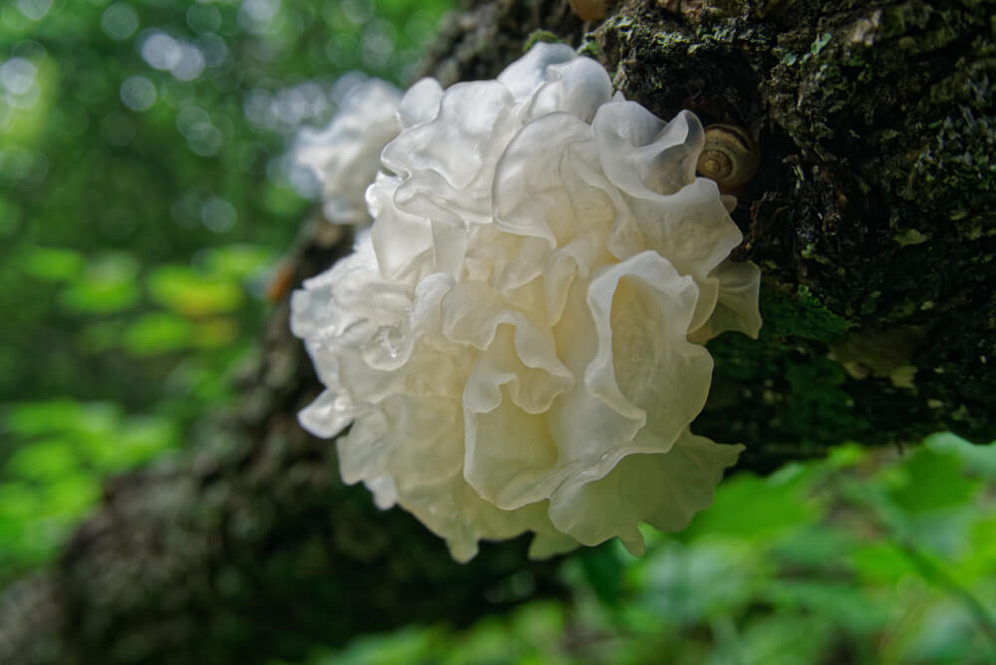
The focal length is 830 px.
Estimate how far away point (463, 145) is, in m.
0.139
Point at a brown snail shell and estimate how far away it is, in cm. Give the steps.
Position in the image: (729, 156)
Edges: (723, 123), (735, 190)
Size in the image = √((735 − 723)² + (190 − 123)²) = 68 px
True size ≈ 1.2 cm
Distance = focal length × true size / size in the image = 830 × 1.2 / 68 = 14.6 cm
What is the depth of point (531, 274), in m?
0.134
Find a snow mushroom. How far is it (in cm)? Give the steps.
Position in the image: (531, 314)
Edges: (499, 537), (567, 47)
Size in the image = √((567 − 499)² + (537 − 47)²) = 495 px
True size ≈ 8.2 cm
Distance = focal length × true size / size in the image = 830 × 8.2 / 495 = 13.7 cm
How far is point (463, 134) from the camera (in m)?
0.139
